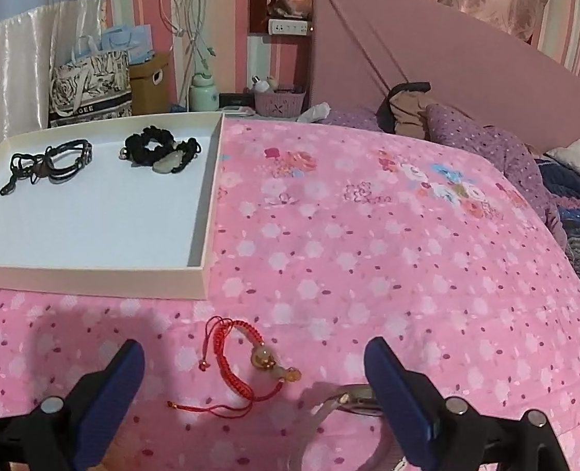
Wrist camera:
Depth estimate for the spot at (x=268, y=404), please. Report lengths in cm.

16.4 cm or so.

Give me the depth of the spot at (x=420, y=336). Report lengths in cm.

Looks like 19.8 cm.

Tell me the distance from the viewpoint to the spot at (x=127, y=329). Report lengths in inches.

Depth: 7.3 in.

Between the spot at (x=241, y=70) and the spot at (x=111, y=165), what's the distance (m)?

Approximately 1.015 m.

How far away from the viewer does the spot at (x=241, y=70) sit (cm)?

The depth is 114.7 cm.

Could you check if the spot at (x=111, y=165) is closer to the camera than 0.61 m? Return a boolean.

True

